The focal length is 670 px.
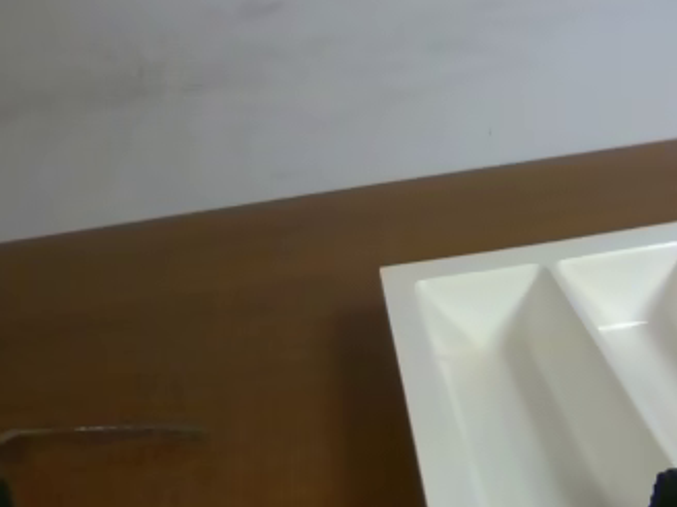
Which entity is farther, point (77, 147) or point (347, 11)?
point (77, 147)

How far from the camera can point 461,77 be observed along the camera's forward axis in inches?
23.13

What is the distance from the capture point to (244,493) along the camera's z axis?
33.4 centimetres

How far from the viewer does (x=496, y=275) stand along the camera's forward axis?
38.2 cm

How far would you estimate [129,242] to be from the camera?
60.7 cm

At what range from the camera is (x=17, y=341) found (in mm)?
486

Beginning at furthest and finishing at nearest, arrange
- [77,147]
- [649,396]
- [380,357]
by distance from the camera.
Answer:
[77,147] → [380,357] → [649,396]

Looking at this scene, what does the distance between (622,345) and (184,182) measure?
402mm

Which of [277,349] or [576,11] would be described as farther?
[576,11]

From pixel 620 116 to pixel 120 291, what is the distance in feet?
1.51

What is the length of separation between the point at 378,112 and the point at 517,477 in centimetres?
36.6

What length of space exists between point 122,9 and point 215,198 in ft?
0.59

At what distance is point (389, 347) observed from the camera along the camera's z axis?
0.42m

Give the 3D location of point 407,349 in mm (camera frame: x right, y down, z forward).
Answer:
(34, 47, 329)

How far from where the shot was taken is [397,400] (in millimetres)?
375

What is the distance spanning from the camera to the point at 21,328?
499 mm

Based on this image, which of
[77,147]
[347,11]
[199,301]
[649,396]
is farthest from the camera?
[77,147]

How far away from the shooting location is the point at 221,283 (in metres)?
0.52

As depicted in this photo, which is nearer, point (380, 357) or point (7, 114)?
point (380, 357)

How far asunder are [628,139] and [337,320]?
34.9 centimetres

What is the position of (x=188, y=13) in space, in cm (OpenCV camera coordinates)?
(-12.3, -19.7, 55.5)

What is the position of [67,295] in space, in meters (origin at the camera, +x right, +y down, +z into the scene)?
(-0.217, 0.034, 0.534)

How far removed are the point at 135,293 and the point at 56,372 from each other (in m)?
0.10
